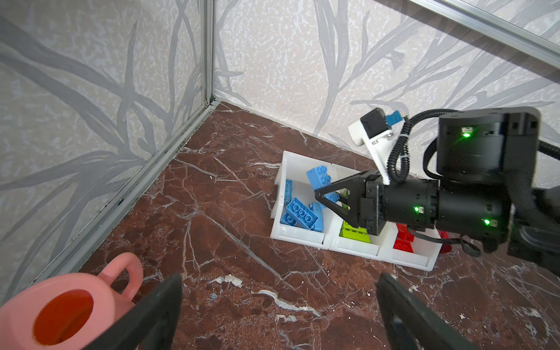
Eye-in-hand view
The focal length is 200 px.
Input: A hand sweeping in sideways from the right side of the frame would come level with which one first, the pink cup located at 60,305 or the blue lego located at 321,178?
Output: The blue lego
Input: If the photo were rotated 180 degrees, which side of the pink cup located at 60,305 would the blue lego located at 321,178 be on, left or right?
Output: Left
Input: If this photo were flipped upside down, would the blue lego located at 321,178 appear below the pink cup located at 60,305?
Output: Yes
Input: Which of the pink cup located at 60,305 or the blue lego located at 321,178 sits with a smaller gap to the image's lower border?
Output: The pink cup
